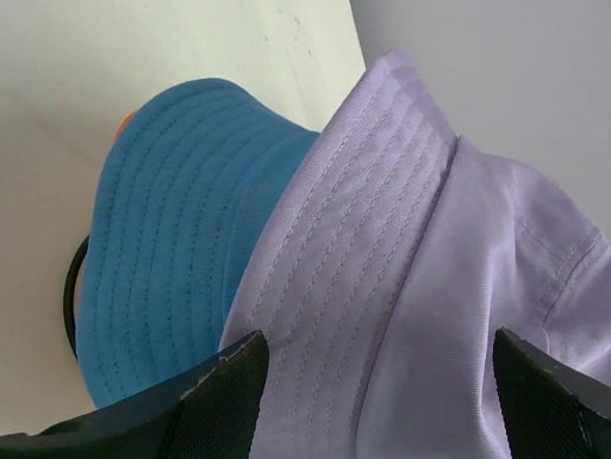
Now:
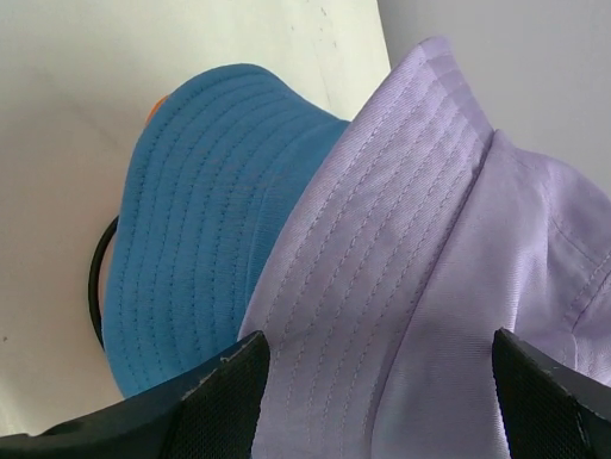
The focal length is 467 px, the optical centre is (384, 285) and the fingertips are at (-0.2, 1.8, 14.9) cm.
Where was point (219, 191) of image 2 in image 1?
[192, 204]
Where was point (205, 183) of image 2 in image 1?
[177, 196]
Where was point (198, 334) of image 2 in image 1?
[176, 347]
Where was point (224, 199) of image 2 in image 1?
[197, 212]
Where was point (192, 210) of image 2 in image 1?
[165, 224]
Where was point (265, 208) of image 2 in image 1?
[239, 219]
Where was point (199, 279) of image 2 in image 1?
[175, 292]
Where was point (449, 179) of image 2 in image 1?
[419, 184]
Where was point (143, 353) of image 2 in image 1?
[120, 369]
